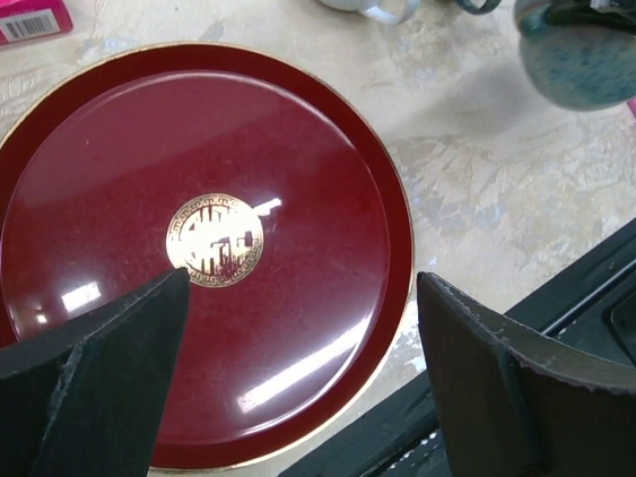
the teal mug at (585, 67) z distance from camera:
30.6 cm
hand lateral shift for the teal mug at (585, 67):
right by 19.2 cm
